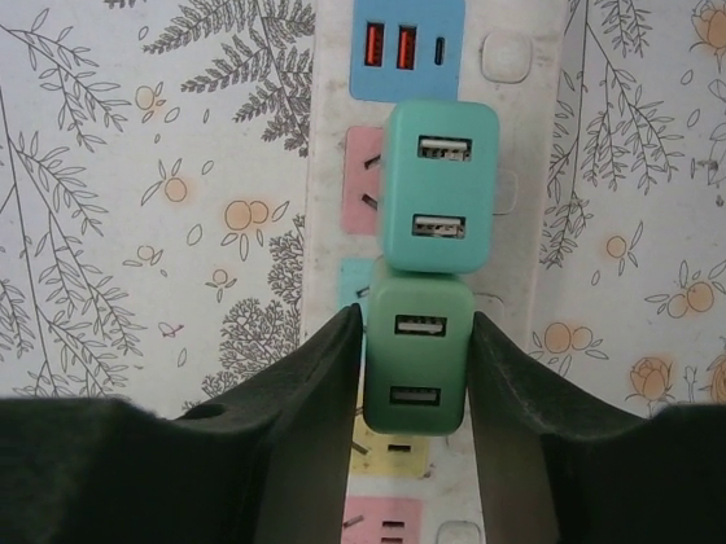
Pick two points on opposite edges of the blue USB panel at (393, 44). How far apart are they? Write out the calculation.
Physical span ≈ 3.3 cm
Edge pixels: (353, 42), (460, 49)
Apparent span = √((460 − 353)² + (49 − 42)²) = 107 px
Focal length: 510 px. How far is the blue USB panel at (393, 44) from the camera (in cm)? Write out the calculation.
Depth = focal length × physical span ÷ apparent span = 510 × 3.3 ÷ 107 = 15.7 cm
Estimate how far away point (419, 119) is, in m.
0.12
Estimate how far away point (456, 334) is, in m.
0.12
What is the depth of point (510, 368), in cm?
9.7
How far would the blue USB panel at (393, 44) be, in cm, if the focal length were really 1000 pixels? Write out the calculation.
Depth = focal length × physical span ÷ apparent span = 1000 × 3.3 ÷ 107 = 30.8 cm
